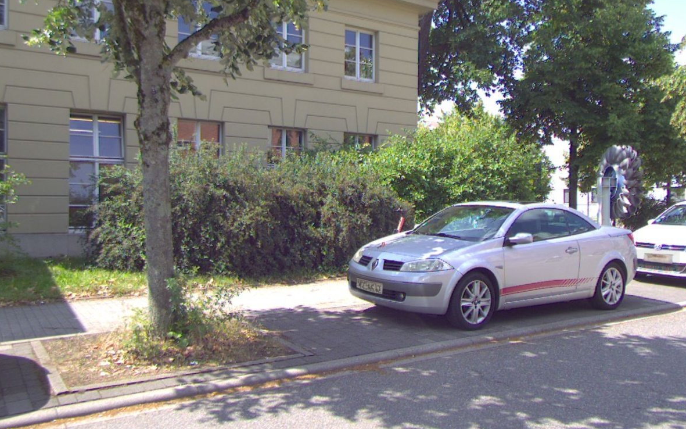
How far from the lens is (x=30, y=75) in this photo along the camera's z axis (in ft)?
40.4

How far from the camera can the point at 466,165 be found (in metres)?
12.7

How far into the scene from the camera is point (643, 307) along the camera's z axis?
798cm

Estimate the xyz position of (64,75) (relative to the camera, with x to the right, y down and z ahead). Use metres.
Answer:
(-6.41, -3.07, 12.72)

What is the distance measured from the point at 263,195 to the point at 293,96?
23.0 ft

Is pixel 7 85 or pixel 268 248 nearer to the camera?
pixel 268 248

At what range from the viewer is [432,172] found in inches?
507

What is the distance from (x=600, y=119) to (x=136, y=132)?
2160 centimetres

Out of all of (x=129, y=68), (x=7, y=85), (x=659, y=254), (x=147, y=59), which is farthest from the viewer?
(x=7, y=85)

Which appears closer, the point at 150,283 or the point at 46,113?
the point at 150,283

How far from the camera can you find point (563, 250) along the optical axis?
7.32m

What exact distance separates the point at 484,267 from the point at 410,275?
1.02 metres

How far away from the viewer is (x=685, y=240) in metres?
9.96

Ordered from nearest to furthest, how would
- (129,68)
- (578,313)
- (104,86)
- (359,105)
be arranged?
1. (129,68)
2. (578,313)
3. (104,86)
4. (359,105)

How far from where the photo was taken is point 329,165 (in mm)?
11449

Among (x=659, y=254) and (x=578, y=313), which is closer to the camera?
(x=578, y=313)

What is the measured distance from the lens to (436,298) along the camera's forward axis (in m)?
6.25

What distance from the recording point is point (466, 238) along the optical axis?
6629 mm

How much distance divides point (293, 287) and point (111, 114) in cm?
880

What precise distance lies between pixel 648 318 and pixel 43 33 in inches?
308

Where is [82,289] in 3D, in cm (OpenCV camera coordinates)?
(-362, 100, 777)

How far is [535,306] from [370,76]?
38.6ft

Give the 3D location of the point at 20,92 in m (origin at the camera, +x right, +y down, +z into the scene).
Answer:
(-7.17, -2.59, 12.21)
